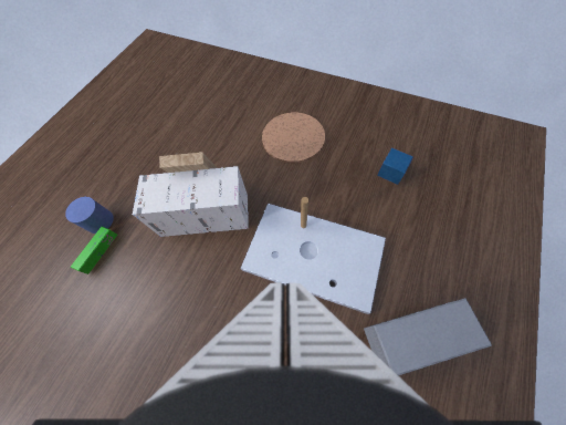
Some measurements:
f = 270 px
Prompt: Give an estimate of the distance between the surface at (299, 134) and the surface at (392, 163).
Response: 0.131 m.

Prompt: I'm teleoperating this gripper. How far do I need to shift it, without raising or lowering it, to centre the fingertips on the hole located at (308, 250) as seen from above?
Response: 0.077 m.

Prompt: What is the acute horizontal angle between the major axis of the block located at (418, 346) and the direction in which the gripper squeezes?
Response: 15°.

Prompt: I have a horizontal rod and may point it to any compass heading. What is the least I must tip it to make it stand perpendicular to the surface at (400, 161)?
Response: 90°.

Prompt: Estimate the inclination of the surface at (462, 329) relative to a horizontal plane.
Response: 0°.

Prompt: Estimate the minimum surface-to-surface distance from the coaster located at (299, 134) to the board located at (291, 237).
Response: 0.069 m.

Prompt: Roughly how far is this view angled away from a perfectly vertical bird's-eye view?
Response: 26°.

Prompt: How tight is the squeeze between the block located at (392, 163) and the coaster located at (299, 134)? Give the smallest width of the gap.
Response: 0.081 m.

